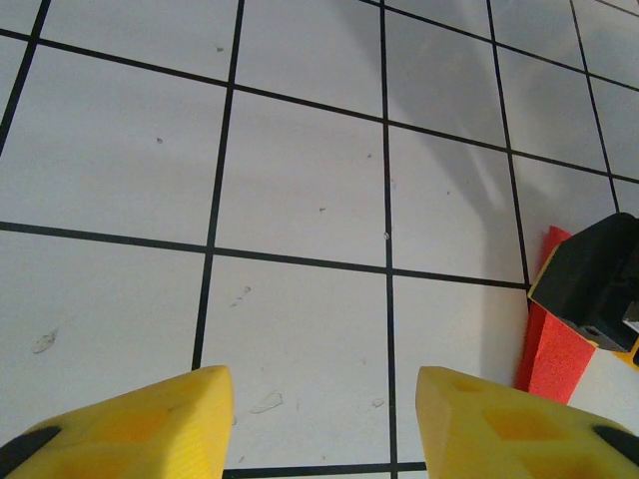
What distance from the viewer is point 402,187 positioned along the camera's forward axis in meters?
0.245

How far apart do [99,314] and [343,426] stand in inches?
4.93

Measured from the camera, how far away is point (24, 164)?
0.182 metres

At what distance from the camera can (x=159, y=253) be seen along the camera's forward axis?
0.620 ft

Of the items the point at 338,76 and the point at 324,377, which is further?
the point at 338,76

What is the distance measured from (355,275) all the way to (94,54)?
184 mm

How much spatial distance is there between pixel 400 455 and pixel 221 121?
20.0cm

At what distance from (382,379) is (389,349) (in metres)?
0.016

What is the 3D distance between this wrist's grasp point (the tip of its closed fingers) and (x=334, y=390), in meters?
0.110

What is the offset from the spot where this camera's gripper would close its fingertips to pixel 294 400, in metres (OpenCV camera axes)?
(-0.013, 0.042, 0.095)

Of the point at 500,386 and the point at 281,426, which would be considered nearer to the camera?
the point at 500,386

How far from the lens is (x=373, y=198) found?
0.775ft

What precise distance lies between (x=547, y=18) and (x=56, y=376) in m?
0.446

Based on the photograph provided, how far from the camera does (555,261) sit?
0.204m

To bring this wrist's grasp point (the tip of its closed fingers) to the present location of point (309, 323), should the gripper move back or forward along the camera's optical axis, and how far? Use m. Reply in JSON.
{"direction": "forward", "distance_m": 0.108}

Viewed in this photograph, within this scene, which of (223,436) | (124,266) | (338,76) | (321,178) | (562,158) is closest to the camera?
(223,436)

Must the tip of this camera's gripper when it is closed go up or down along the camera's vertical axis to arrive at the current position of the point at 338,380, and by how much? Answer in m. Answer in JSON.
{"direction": "down", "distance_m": 0.036}

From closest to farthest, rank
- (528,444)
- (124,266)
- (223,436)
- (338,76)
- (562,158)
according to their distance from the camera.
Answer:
(528,444)
(223,436)
(124,266)
(338,76)
(562,158)

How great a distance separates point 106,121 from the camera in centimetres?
20.0

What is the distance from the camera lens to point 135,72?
0.212 meters

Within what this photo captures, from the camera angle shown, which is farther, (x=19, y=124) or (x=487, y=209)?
(x=487, y=209)

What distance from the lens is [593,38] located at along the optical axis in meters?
0.363

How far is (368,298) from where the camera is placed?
0.710 feet

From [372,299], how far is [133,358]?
12.1cm

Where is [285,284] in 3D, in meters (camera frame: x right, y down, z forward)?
(-0.017, 0.022, 0.204)

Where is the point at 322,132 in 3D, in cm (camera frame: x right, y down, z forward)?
(0.3, -6.6, 23.9)

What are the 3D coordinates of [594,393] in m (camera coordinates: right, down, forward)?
(0.174, 0.095, 0.245)
